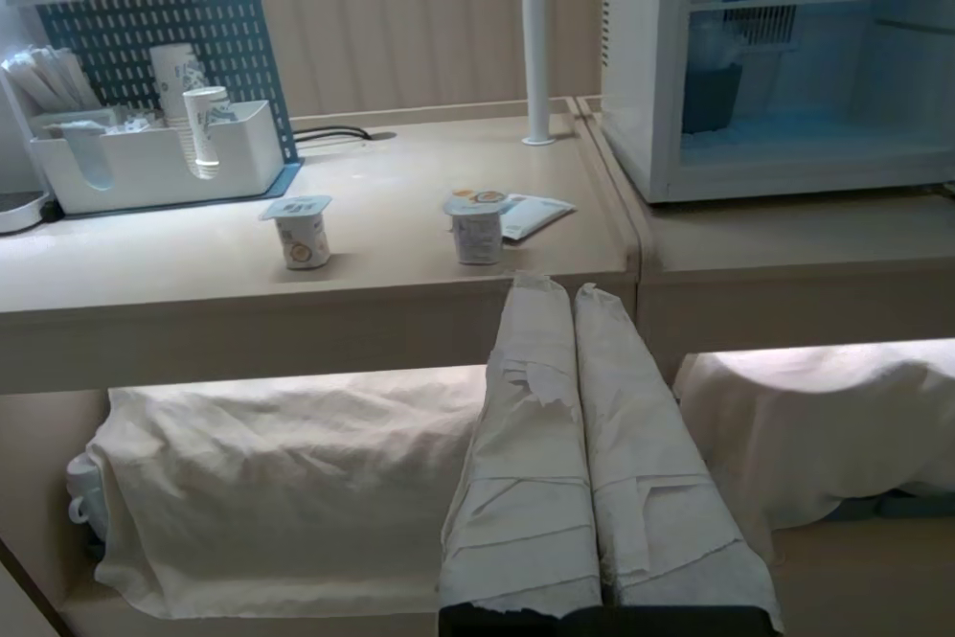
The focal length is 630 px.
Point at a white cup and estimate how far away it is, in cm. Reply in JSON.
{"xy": [174, 60], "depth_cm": 83.5}
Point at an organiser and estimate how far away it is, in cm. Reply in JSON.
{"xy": [141, 170], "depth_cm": 82.9}
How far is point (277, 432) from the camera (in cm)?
92.0
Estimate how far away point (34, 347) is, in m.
0.640
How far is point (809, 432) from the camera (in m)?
0.854
